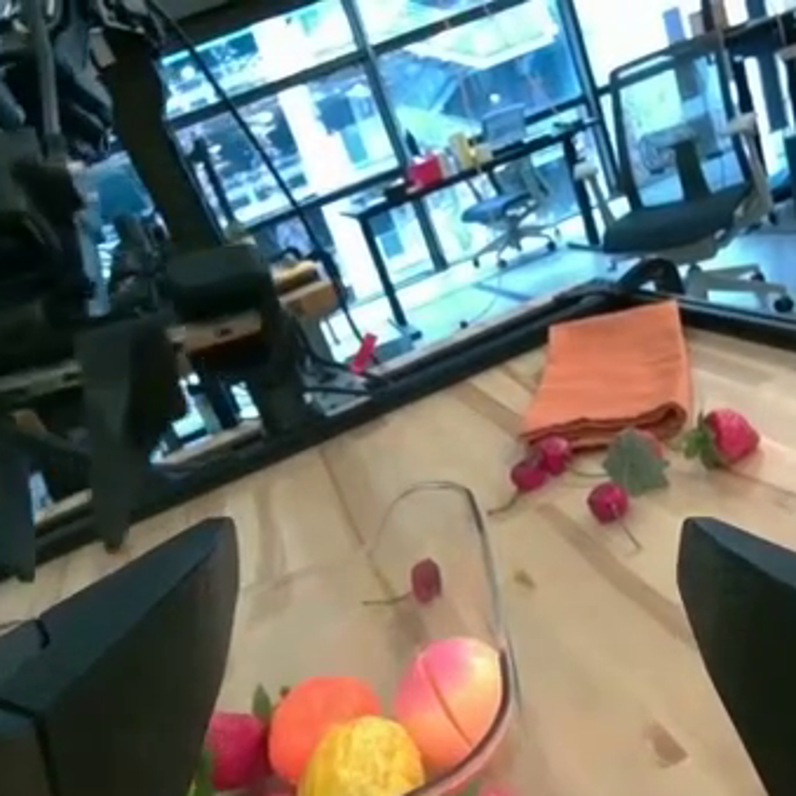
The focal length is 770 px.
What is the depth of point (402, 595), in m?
0.46
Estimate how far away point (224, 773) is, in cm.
31.7
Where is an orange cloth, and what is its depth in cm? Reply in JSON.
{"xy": [616, 379], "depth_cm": 61.8}
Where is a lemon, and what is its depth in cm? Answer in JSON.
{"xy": [367, 773], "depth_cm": 27.1}
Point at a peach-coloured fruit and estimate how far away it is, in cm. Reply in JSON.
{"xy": [449, 682], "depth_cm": 30.3}
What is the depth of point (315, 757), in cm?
28.8
